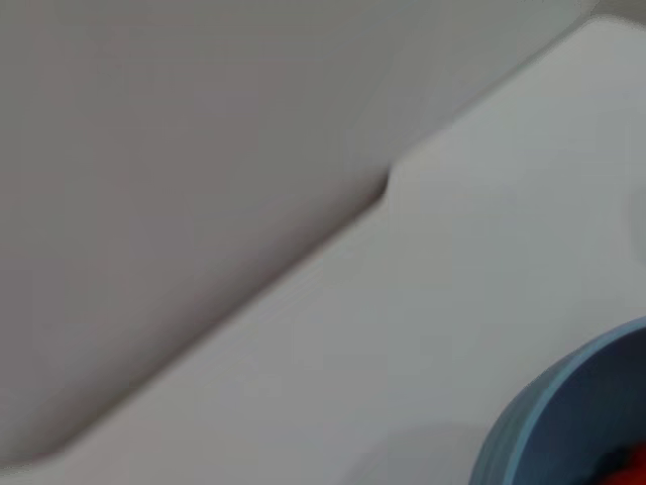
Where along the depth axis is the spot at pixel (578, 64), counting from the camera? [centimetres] 69.7 cm
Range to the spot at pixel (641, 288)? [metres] 0.470 m
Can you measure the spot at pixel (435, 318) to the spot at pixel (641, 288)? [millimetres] 159 mm
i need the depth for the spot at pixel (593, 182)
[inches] 21.9 in
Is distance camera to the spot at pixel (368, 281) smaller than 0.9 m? Yes
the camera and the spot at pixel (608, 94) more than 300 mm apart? Yes
